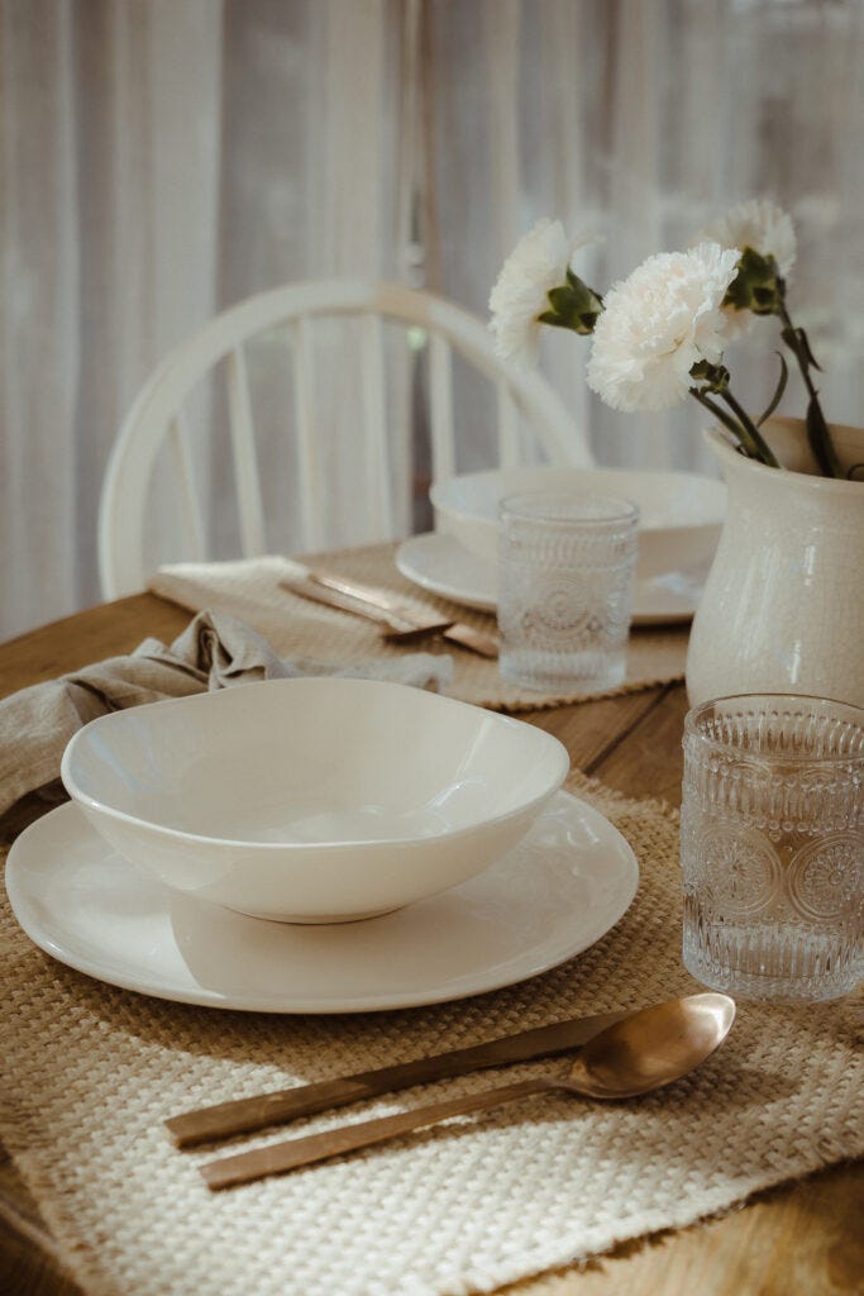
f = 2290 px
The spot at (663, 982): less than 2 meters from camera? yep
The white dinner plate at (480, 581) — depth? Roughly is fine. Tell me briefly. I'd estimate 1.36 meters.
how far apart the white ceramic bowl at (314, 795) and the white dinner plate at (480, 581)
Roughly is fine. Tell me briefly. The distance is about 0.42 meters.
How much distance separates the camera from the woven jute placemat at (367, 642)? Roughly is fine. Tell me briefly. 1.28 meters or so.
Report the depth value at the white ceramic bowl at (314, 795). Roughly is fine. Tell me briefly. Close to 0.96 meters.
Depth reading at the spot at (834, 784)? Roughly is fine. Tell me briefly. Close to 0.82 meters.
